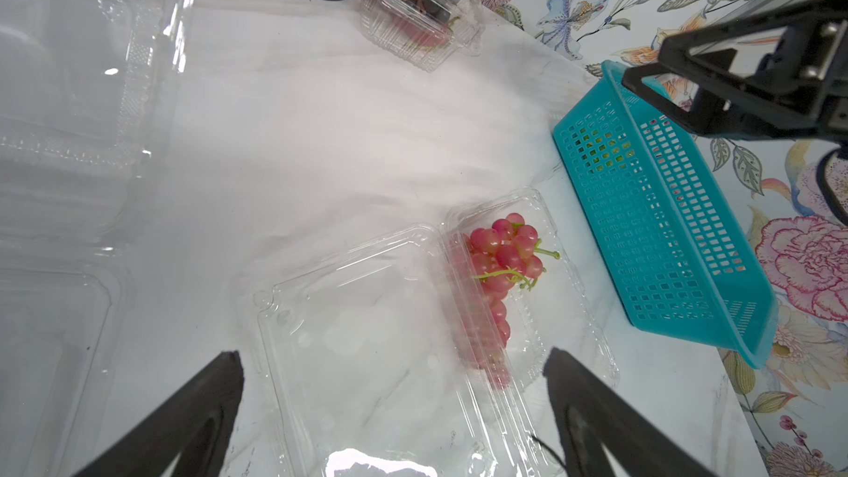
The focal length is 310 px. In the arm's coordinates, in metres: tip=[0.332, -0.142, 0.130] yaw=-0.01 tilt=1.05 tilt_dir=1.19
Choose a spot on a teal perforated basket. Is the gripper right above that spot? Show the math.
Teal perforated basket: pixel (684, 268)
Where the gripper would land: (288, 366)
Offset right in the picture ≈ 0.388 m
Offset up in the picture ≈ 0.085 m
Picture right, in the arm's axes = (cos(yaw), sin(yaw)) = (cos(-0.01), sin(-0.01)) = (1.000, -0.010)
Picture up, in the arm's axes = (-sin(yaw), cos(yaw)) = (0.010, 1.000)
Move = offset right × picture right + offset up × picture up = 0.388 × (1.000, -0.010) + 0.085 × (0.010, 1.000) = (0.389, 0.081) m
New position = tip + move = (0.332, -0.142) + (0.389, 0.081) = (0.721, -0.061) m
Distance to move = √(0.389² + 0.081²) = 0.397 m
Lined up (within 0.02 m)? 0.397 ≥ 0.02, so no
